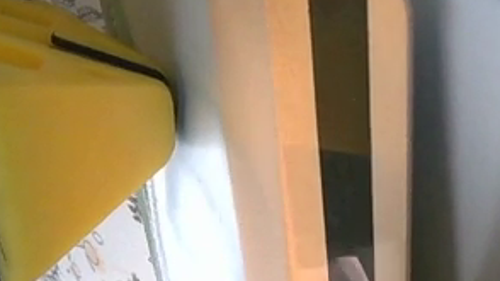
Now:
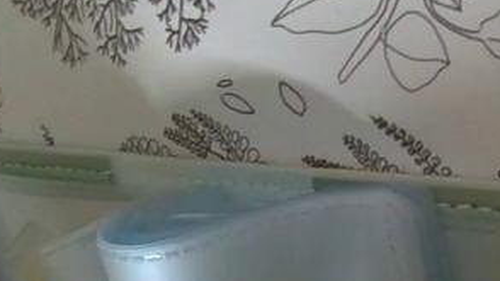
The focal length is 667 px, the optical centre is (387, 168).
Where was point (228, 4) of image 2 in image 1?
out of view
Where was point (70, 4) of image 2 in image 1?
out of view
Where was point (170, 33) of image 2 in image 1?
out of view
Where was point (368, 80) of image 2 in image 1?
out of view
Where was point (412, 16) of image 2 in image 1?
out of view
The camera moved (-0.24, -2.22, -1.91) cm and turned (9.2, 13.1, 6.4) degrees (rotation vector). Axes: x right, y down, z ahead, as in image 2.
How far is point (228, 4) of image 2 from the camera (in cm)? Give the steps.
Match in image 1: out of view, so can't triangulate
Estimated depth ≈ 9.4 cm
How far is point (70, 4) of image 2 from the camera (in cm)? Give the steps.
Match in image 1: out of view, so can't triangulate
Estimated depth ≈ 10.9 cm
